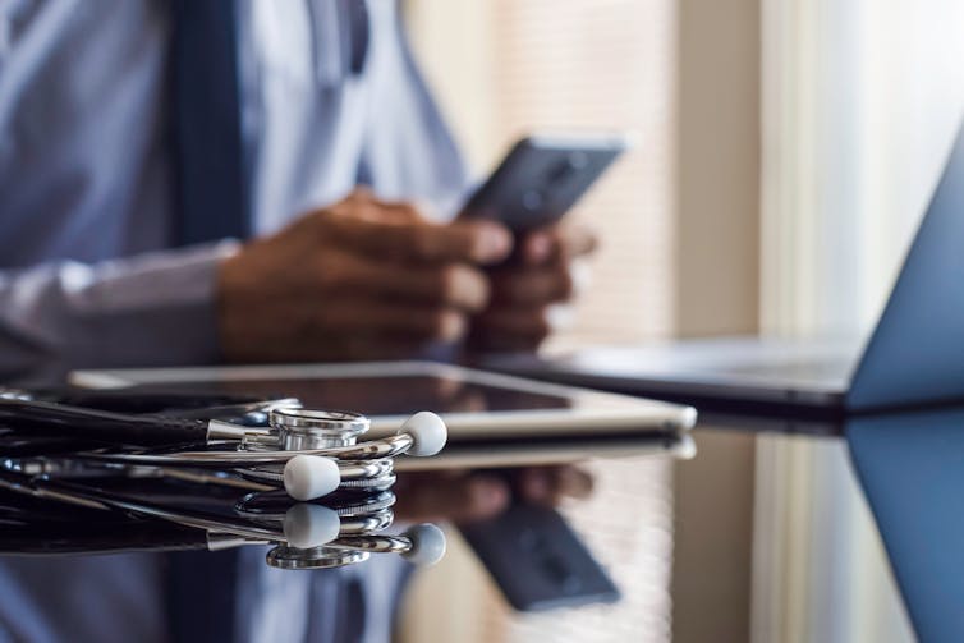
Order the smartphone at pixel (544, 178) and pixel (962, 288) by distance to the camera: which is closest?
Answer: Pixel (962, 288)
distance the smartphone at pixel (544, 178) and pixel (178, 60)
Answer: 45.9 cm
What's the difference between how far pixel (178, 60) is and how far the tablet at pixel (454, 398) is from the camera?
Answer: 64.6 cm
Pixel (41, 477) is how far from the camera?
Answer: 73.0 cm
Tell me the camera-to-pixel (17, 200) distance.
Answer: 147.9 cm
